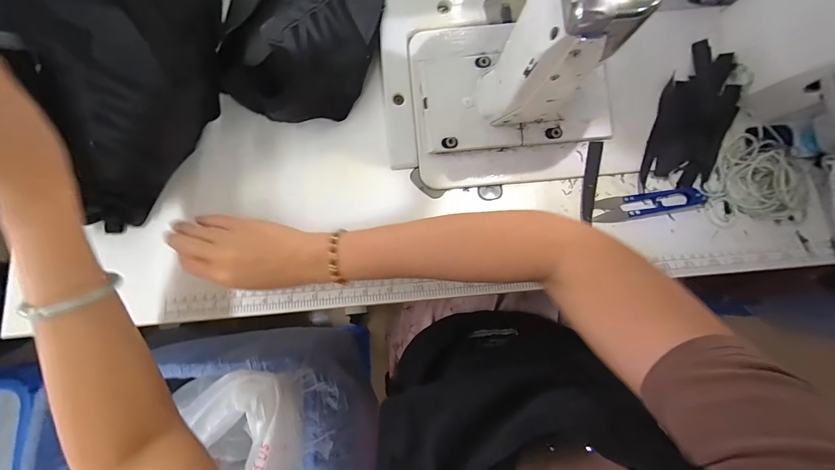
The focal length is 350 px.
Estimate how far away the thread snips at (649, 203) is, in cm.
38.4
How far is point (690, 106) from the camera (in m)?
0.372
